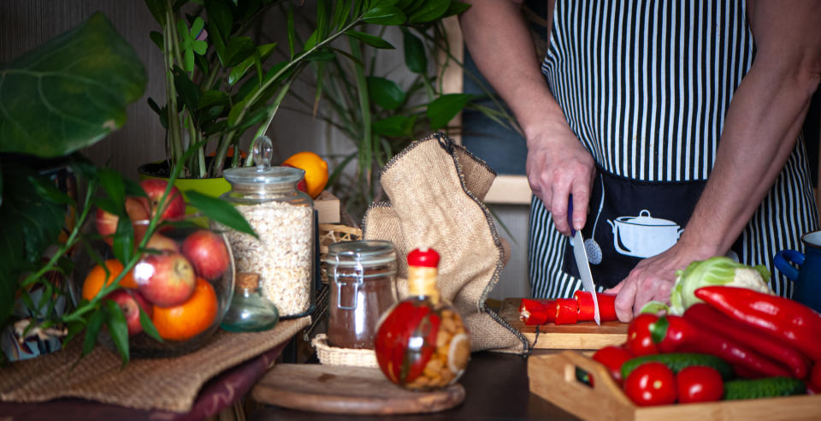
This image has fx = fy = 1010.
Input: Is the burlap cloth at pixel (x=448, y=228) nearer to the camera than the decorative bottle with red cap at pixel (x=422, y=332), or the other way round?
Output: The decorative bottle with red cap
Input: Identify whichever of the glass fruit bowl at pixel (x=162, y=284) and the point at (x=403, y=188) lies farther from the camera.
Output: The point at (x=403, y=188)
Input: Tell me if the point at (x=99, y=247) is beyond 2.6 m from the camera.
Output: No
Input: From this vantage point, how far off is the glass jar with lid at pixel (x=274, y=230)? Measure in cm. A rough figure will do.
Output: 139 cm
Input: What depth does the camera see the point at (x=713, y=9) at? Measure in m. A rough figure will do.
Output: 1.84 m
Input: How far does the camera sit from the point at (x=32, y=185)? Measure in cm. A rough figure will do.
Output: 121 cm
